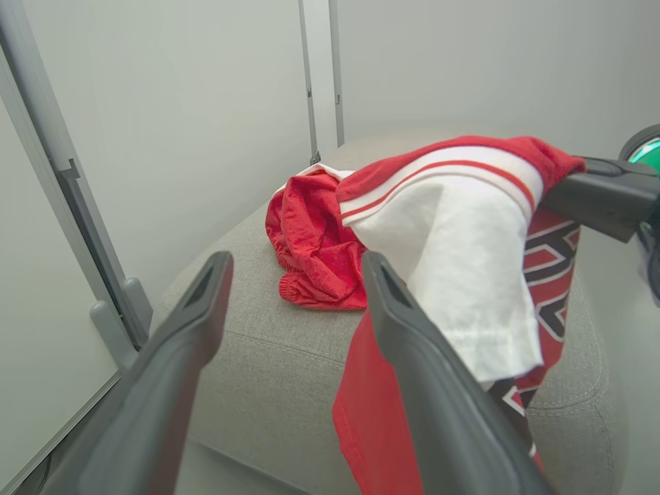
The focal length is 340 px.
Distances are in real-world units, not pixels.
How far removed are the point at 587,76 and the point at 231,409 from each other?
4.206 ft

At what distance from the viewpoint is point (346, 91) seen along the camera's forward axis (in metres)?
1.256

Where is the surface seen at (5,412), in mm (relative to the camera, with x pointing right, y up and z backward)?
(-504, -258, -475)

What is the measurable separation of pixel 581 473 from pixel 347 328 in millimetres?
224

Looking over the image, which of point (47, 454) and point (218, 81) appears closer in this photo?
point (47, 454)

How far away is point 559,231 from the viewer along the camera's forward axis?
16.0cm

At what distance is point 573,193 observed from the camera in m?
0.149

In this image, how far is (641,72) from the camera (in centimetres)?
95.3

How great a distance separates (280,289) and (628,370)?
67.6 centimetres

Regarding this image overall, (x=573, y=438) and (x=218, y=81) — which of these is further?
(x=218, y=81)

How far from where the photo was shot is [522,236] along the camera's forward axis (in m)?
0.137

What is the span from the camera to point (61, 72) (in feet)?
1.634

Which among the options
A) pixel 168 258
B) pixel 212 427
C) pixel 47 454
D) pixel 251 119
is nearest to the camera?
pixel 212 427

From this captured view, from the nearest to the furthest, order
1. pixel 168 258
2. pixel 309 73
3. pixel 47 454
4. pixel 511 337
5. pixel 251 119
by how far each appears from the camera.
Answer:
1. pixel 511 337
2. pixel 47 454
3. pixel 168 258
4. pixel 251 119
5. pixel 309 73

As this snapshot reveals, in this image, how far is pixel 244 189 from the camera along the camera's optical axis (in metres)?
1.025

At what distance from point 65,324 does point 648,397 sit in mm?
1026

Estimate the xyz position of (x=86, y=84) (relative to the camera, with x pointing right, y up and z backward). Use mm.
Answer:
(-422, 284, -538)

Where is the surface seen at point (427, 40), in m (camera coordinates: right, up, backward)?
(0.318, 0.673, -1.083)

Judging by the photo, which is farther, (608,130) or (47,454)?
(608,130)

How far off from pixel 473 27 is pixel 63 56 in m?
1.086

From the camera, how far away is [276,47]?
3.507ft

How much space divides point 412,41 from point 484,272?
47.46 inches

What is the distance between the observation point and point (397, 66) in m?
1.152
